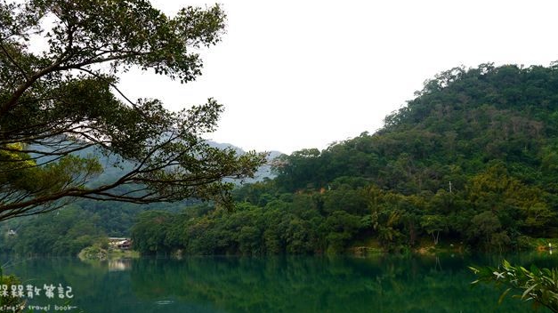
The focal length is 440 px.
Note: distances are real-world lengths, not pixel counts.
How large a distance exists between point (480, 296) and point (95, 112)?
1427 cm

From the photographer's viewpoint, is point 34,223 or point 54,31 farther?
point 34,223

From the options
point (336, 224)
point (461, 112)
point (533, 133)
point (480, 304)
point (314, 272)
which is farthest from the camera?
point (461, 112)

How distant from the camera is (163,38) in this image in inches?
183

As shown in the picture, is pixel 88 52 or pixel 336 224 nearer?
pixel 88 52

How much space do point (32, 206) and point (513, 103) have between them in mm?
65594

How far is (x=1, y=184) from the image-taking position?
8502mm

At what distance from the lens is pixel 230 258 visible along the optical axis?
4265 cm

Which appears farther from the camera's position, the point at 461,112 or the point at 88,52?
the point at 461,112

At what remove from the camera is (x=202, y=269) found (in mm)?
30962

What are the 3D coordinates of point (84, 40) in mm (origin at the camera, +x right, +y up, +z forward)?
(-2059, 1226, 4635)

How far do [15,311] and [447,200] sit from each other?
34.0 m

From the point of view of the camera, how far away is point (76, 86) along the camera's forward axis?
5.42 m

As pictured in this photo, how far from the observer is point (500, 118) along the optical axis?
53.6 m

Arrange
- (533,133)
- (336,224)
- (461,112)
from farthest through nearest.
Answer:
(461,112) > (533,133) > (336,224)

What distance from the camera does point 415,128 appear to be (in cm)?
5961

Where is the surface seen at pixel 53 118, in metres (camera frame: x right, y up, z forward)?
(-2.94, 0.49, 5.72)

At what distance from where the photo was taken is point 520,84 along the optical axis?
210 ft

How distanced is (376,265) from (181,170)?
77.4 ft

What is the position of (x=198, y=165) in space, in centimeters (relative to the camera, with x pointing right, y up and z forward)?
(-112, -13, 605)

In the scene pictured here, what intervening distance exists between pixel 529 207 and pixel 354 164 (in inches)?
854

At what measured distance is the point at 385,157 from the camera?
173ft

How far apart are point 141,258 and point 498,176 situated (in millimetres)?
38938
